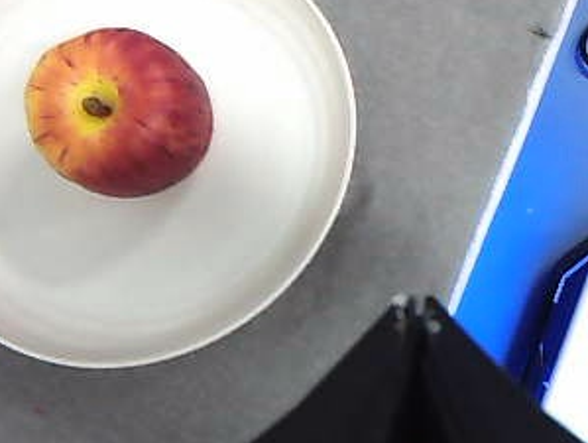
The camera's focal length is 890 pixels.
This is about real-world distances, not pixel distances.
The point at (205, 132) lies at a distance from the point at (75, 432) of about 13.8 cm.
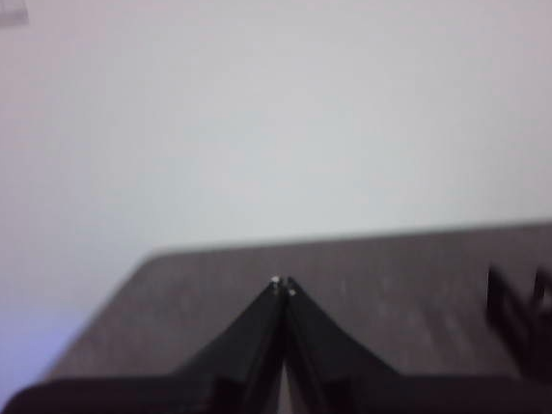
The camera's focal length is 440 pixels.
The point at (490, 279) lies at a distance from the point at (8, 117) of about 81.2 cm.
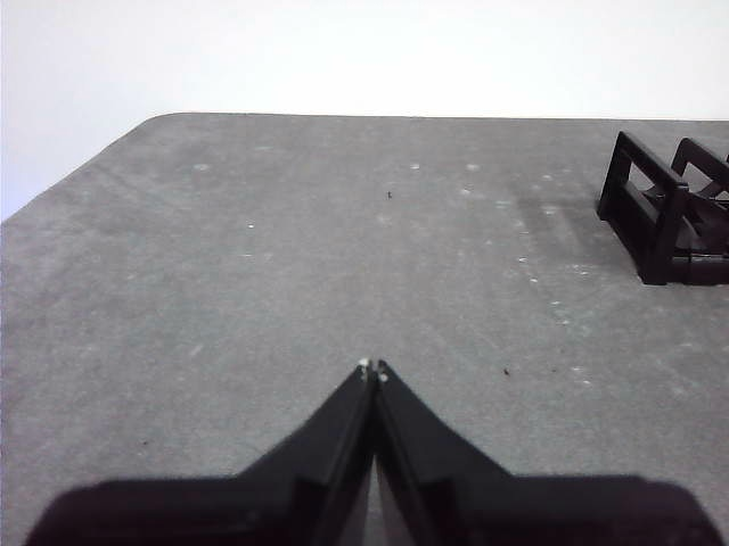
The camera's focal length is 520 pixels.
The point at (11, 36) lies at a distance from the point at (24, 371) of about 60.4 cm.
